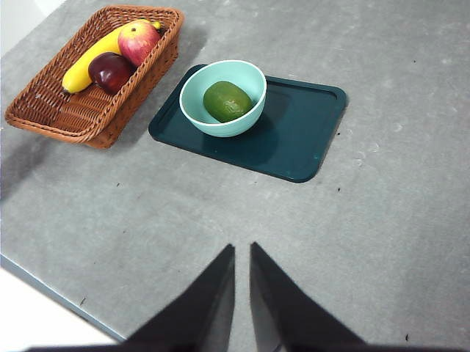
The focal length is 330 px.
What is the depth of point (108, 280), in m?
0.396
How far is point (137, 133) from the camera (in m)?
0.519
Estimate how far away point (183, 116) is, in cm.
51.6
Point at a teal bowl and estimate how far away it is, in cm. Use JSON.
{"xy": [192, 109], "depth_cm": 46.0}
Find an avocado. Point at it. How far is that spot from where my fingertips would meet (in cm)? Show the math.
Where the fingertips would meet: at (243, 254), depth ≈ 12.3 cm
Avocado: at (228, 102), depth ≈ 43.8 cm
Forward = object depth - fingertip depth = 43.8 - 12.3 = 31.5 cm
Right of the fingertips ≈ -1.7 cm
Down from the fingertips ≈ -12.6 cm
Total distance = sqrt(forward^2 + right^2 + down^2) = sqrt(31.5^2 + (-1.7)^2 + (-12.6)^2) = 34.0 cm
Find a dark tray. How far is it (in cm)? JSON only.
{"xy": [308, 139], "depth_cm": 44.4}
